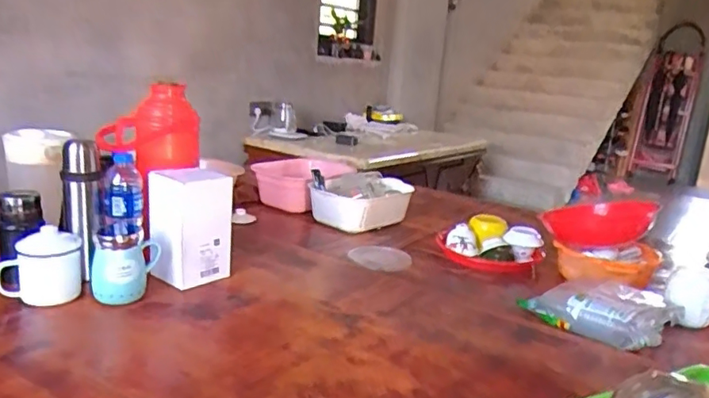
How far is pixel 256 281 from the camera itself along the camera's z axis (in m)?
1.072

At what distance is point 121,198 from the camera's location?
3.272ft

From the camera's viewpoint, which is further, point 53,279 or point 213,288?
point 213,288

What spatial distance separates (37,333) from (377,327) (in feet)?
1.695

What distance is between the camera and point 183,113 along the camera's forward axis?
1066mm

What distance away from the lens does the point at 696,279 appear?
3.366 feet

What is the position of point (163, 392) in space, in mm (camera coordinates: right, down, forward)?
(-241, 245, 696)

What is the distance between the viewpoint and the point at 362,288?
1.010m

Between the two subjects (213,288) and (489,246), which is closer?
(213,288)

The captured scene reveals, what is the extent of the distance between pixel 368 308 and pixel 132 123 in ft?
2.011

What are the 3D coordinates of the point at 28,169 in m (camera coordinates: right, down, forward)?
(-0.640, -0.058, 1.082)

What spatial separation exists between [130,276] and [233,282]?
0.651 feet

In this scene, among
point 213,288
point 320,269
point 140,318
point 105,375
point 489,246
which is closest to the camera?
point 105,375

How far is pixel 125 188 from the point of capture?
3.343ft

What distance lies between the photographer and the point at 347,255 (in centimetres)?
130.4

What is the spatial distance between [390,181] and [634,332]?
33.45 inches

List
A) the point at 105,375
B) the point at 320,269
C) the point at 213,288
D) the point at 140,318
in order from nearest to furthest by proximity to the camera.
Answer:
the point at 105,375
the point at 140,318
the point at 213,288
the point at 320,269

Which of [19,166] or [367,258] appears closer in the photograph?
[19,166]

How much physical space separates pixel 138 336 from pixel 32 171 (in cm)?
46.7

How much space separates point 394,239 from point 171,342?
2.602 ft

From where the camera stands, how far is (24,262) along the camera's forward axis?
35.53 inches

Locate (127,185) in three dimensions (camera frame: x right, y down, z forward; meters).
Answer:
(-0.424, -0.026, 1.031)

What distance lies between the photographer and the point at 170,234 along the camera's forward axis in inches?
40.26
